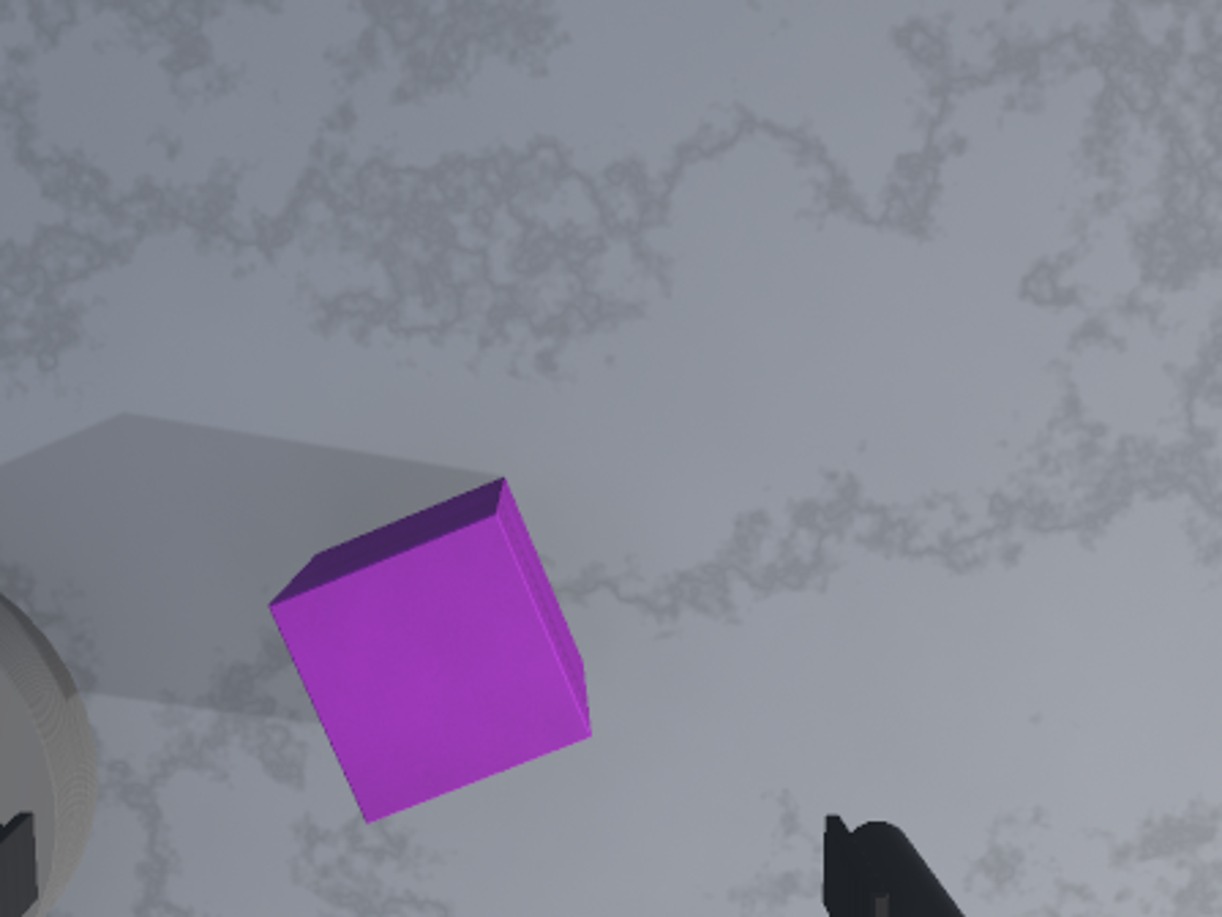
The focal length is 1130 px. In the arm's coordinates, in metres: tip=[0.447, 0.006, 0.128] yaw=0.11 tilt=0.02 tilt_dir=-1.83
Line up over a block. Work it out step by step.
Block: at (435, 650)
Spot straight below the gripper: (469, 657)
Gap right in the image ~ -0.007 m
Gap up in the image ~ 0.001 m
Image right, in the arm's axes = (cos(yaw), sin(yaw)) = (cos(0.11), sin(0.11)) = (0.994, 0.110)
Image up, in the arm's axes = (-sin(yaw), cos(yaw)) = (-0.110, 0.994)
Move = gap right * image right + gap up * image up = -0.007 * (0.994, 0.110) + 0.001 * (-0.110, 0.994) = (-0.007, 0.000) m
Goal = tip + move = (0.447, 0.006) + (-0.007, 0.000) = (0.440, 0.006) m
Distance to move = sqrt((-0.007)**2 + 0.000**2) = 0.007 m
Lined up before the move (within 0.02 m)? 0.007 < 0.02, so yes
